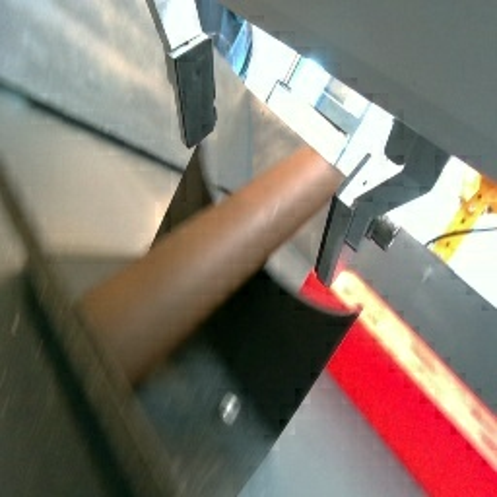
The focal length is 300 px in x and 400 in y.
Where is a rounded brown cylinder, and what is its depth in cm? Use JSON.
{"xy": [148, 309], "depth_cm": 11.2}
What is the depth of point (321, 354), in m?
0.15
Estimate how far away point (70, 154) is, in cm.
25.0
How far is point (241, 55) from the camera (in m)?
1.06
